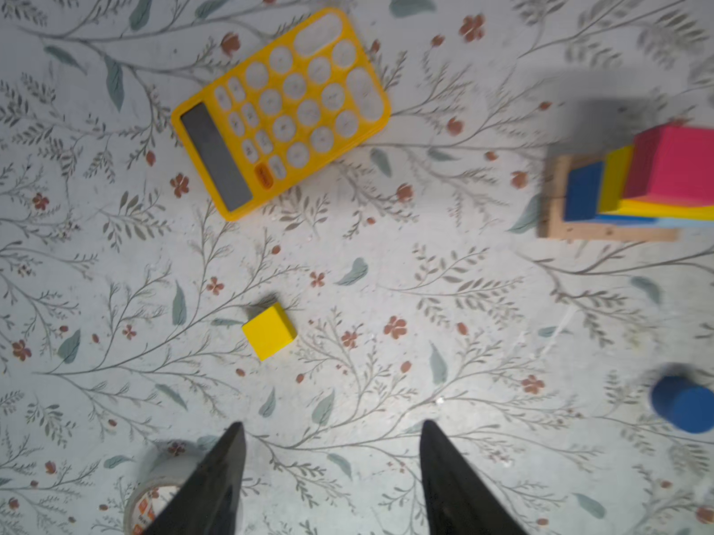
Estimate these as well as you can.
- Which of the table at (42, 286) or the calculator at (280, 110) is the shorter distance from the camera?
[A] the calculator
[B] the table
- A
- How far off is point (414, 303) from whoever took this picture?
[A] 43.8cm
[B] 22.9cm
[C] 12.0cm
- B
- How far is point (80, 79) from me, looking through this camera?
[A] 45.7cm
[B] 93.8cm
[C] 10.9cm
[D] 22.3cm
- D
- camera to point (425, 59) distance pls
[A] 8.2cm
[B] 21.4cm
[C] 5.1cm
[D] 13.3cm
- B
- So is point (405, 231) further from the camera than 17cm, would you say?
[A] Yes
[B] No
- A
